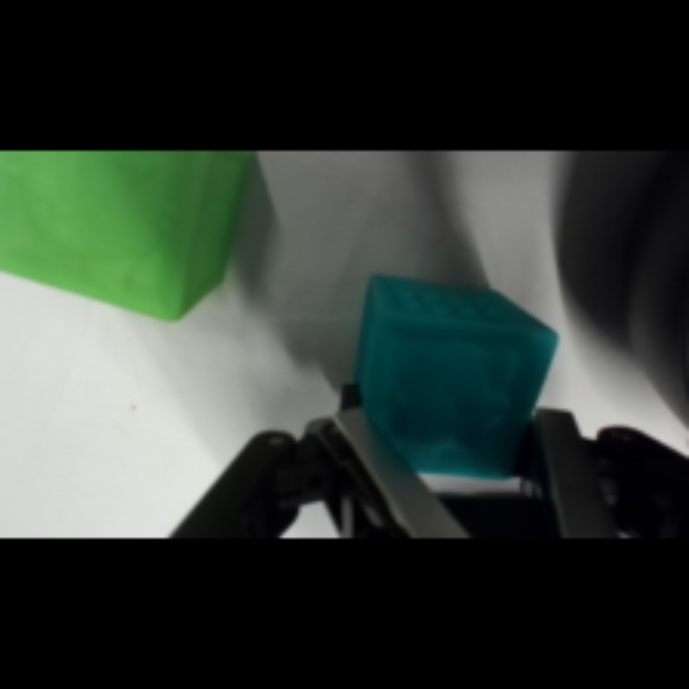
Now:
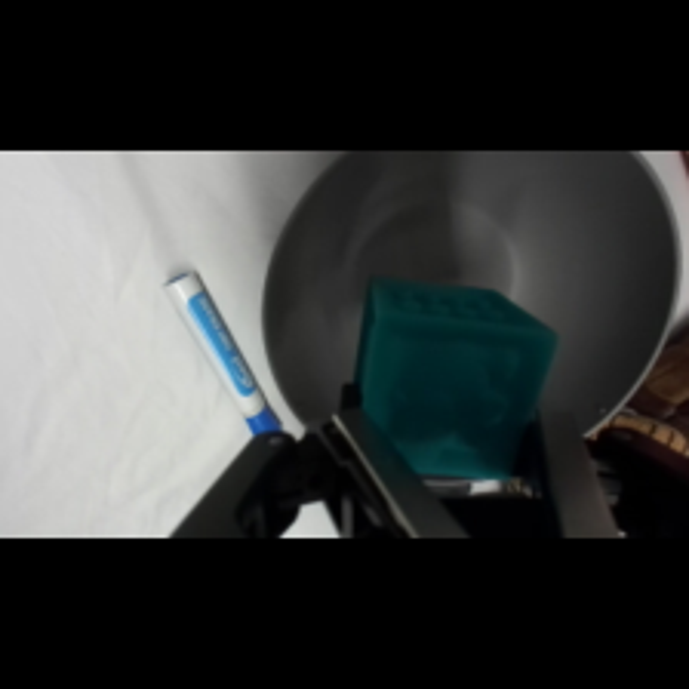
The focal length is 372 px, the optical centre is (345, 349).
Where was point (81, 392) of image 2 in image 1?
out of view
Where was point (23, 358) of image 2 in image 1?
out of view
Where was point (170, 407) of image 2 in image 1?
out of view
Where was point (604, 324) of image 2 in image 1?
out of view
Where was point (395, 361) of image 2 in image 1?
moved
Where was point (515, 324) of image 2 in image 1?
on the gripper
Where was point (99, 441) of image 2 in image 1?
out of view
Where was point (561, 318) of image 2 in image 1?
out of view
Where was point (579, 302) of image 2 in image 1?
out of view
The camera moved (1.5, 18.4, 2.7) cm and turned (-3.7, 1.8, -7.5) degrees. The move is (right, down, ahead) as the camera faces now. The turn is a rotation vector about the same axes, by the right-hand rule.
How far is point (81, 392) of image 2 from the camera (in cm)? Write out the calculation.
Same point in image 1: out of view, so can't triangulate
Depth by eye ≈ 24.4 cm
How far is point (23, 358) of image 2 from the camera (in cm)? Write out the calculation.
Same point in image 1: out of view, so can't triangulate
Depth by eye ≈ 23.4 cm
